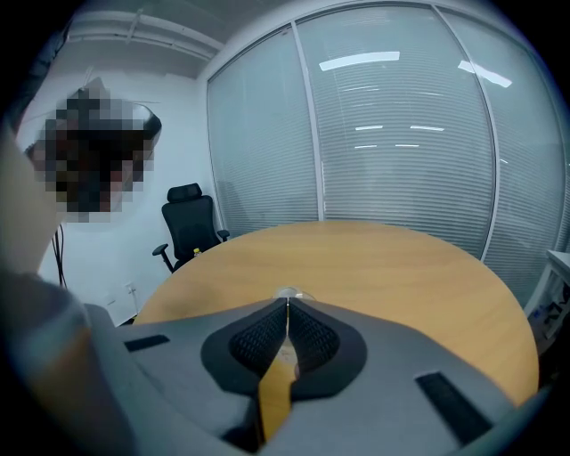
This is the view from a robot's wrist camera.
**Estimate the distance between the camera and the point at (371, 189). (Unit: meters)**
That's 0.654 metres.

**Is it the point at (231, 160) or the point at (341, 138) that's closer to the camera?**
The point at (341, 138).

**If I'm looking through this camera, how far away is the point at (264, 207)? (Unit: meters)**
Approximately 1.060 metres.

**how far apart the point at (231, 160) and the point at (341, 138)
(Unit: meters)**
It comes to 0.932 metres.

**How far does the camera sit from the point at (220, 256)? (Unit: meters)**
It's about 0.448 metres away.

